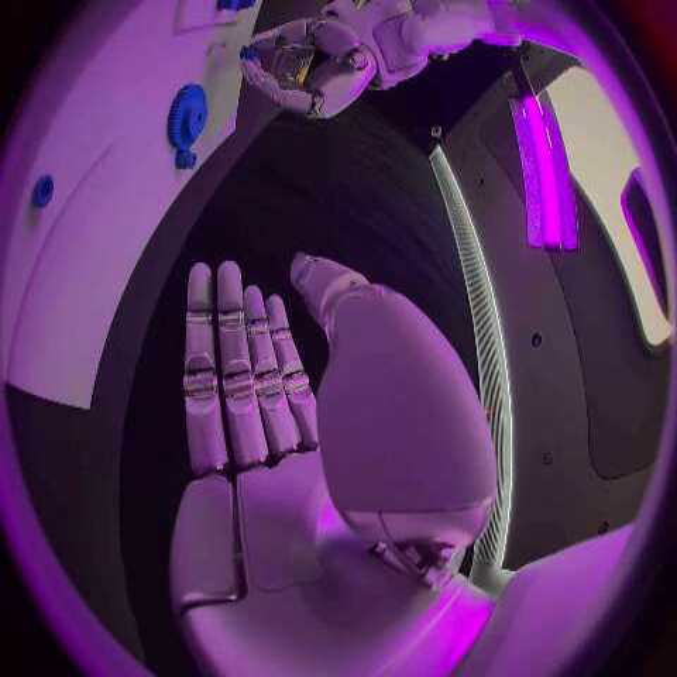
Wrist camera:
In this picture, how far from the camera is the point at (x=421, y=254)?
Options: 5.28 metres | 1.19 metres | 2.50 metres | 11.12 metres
1.19 metres
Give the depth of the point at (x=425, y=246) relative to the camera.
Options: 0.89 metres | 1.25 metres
1.25 metres
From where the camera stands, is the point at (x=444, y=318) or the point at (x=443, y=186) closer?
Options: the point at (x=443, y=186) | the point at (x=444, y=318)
the point at (x=444, y=318)
